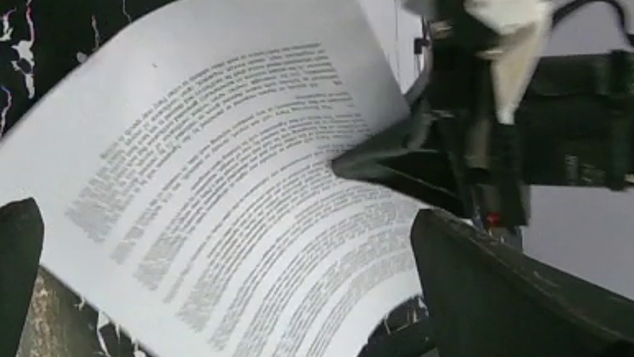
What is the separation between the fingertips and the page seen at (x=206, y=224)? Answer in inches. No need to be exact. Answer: 8 inches
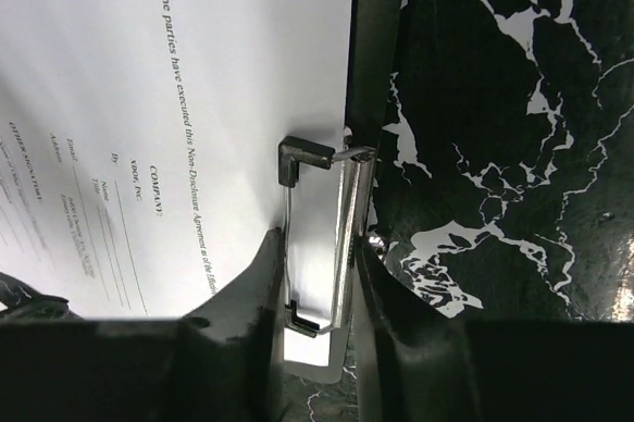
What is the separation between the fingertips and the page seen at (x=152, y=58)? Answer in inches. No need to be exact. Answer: 3 inches
